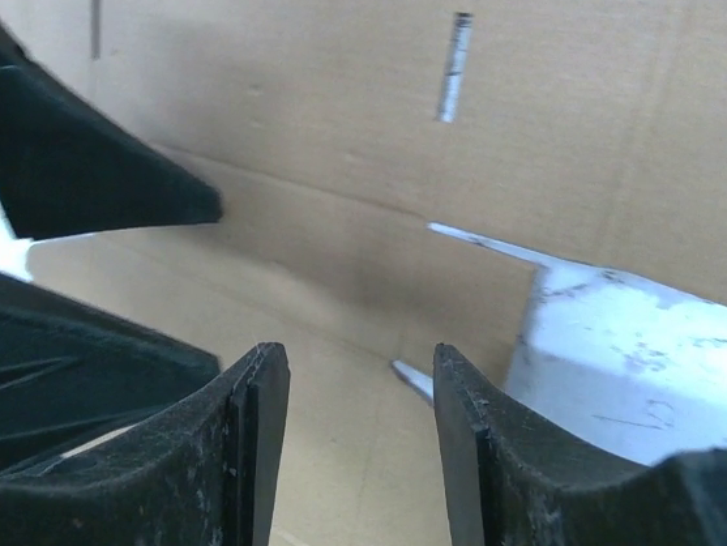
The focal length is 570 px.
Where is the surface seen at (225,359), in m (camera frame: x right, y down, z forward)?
(-0.058, 0.036, 0.238)

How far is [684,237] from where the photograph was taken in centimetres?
13.8

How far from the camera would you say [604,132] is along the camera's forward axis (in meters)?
0.145

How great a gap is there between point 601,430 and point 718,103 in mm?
89

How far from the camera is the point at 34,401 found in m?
0.130

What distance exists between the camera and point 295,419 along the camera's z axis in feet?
0.724

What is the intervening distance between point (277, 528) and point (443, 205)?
6.05 inches

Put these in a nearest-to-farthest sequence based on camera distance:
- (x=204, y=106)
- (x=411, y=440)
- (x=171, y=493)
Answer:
(x=171, y=493) < (x=411, y=440) < (x=204, y=106)

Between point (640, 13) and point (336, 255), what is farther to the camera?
point (336, 255)

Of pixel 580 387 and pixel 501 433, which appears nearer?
pixel 501 433

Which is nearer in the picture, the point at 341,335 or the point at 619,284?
the point at 619,284

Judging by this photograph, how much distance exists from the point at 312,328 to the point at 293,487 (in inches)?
2.71

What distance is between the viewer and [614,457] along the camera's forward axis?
0.241 ft

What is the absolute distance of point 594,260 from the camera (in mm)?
151

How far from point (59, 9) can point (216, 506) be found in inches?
10.64

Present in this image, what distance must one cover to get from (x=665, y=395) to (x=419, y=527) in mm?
96

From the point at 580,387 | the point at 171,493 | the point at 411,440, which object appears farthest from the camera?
the point at 411,440

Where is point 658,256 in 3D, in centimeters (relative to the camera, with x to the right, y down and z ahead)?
(7.5, -0.4, 14.2)

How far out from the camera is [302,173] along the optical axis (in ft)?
0.662

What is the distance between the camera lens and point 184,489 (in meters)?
0.074

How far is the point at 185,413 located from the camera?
3.78 inches

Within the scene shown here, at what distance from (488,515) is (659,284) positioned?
0.313 ft

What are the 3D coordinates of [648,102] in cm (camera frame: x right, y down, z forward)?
(7.1, -4.2, 13.9)
